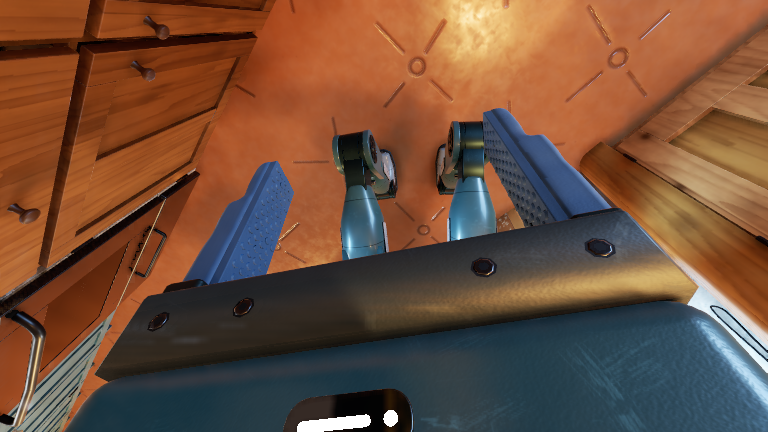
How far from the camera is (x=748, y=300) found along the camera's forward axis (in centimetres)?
59.6

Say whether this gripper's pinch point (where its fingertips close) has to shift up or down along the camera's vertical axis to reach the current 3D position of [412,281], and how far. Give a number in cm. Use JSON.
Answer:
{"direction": "down", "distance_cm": 4.2}

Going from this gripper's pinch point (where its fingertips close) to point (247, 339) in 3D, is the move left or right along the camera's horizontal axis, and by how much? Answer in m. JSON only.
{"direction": "left", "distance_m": 0.025}

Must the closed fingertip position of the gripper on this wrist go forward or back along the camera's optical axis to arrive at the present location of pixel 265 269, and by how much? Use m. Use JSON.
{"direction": "back", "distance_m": 0.029}

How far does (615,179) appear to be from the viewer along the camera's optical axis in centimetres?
99.6

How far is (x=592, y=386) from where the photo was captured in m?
0.041

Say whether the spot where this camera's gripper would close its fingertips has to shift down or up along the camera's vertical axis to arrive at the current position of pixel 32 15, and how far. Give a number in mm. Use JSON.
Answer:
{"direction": "up", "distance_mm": 201}

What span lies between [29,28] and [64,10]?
0.151 feet

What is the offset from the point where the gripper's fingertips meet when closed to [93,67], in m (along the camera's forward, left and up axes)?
(0.327, 0.442, 0.198)

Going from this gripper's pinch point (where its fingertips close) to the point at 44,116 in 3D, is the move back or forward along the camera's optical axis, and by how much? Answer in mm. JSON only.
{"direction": "forward", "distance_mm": 308}

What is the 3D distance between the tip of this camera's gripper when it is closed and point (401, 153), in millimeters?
1101

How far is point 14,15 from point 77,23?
7.9 cm

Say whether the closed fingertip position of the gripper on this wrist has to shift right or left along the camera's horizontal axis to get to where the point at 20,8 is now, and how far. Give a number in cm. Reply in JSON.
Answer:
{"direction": "left", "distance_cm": 39.8}

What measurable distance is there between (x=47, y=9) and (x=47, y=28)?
25 millimetres

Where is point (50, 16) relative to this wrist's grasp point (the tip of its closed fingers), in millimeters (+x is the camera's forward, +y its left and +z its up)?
(227, 401, 212)

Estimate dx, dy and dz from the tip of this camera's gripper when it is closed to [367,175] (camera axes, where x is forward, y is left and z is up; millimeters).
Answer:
(658, 41, 76)

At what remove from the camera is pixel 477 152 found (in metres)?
0.743

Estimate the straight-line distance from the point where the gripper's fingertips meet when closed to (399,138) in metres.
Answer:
1.082

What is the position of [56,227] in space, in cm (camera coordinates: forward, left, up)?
(65.1, 68.3, -2.4)

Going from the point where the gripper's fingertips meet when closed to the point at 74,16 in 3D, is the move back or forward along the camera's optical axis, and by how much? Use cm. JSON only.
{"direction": "forward", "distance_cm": 25.4}
